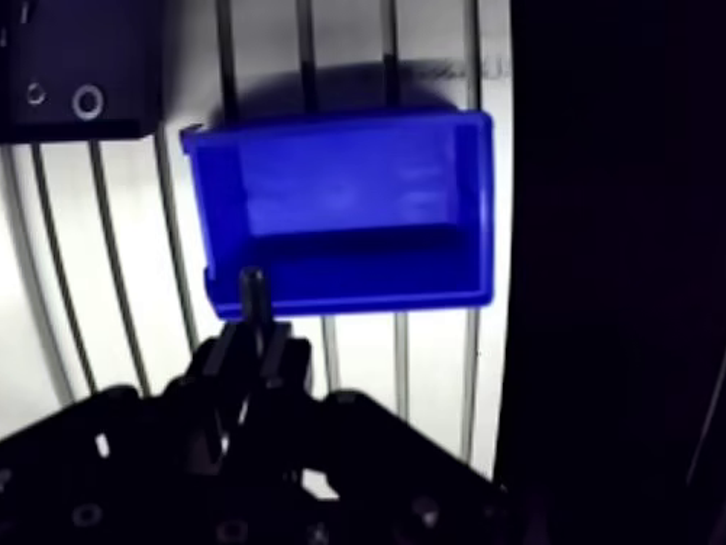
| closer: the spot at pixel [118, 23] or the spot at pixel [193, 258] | spot at pixel [118, 23] |
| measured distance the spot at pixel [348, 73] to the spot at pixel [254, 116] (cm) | 6.4 |
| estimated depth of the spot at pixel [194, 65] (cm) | 31.9 |
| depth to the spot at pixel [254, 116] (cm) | 33.1 |
